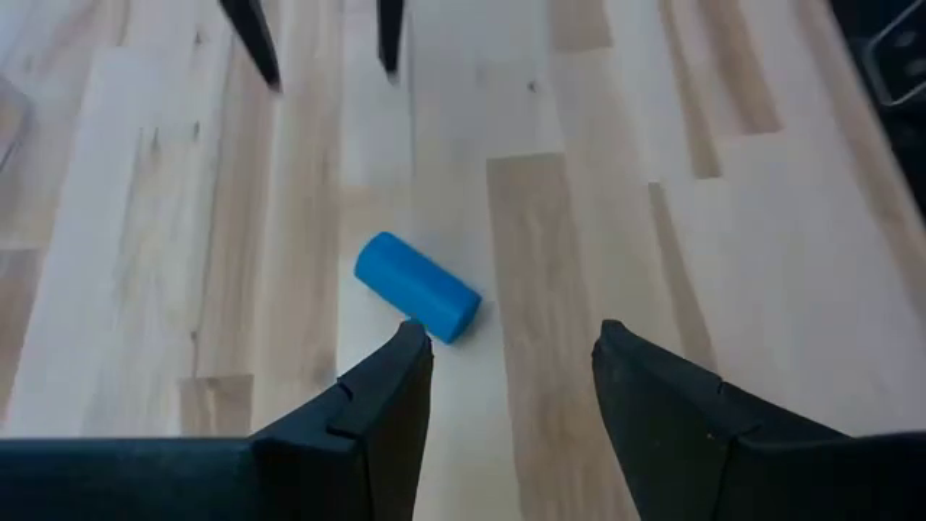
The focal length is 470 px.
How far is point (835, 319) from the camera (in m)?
0.235
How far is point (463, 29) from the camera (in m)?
0.312
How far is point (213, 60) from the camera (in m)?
0.315
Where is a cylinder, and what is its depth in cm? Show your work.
Location: (417, 287)
Endpoints: (362, 249), (471, 324)
Apparent size = √((471 - 362)² + (324 - 249)²) = 132 px
Real size ≈ 6.5 cm
Distance = focal length × real size / apparent size = 470 × 6.5 / 132 = 23.1 cm
